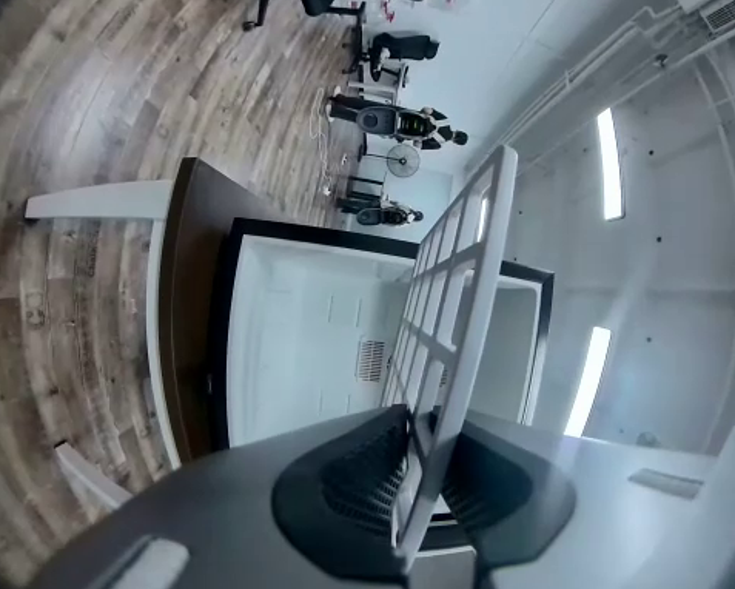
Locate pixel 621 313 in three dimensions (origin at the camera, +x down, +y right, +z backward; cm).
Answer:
(22.4, 271.5, -158.6)

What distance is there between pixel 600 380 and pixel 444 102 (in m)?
4.49

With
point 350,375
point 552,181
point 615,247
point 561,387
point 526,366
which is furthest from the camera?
point 552,181

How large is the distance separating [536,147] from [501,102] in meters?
0.95

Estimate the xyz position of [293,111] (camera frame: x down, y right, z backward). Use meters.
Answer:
(-1.561, -0.708, -1.725)

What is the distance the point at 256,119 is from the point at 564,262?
393.3cm

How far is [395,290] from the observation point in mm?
477

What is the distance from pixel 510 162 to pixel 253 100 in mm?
1796

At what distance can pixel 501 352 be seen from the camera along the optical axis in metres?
0.33

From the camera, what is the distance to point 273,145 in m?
1.63

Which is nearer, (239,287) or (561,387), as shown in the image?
(239,287)

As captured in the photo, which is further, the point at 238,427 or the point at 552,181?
the point at 552,181

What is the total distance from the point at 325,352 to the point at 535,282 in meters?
0.41

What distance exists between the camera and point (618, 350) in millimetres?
1558

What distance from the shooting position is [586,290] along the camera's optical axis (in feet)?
7.11

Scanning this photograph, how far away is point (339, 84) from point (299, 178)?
1.61 metres

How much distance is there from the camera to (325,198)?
3374mm

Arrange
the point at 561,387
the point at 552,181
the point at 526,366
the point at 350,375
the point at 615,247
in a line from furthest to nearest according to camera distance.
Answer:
the point at 552,181, the point at 561,387, the point at 615,247, the point at 350,375, the point at 526,366

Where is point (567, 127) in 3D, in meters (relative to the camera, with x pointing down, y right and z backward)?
(-2.373, 2.617, -2.004)

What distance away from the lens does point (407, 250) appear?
277 mm

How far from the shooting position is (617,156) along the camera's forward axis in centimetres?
110.8

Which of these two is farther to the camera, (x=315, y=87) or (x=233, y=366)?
(x=315, y=87)

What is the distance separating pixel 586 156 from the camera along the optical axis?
2071 mm
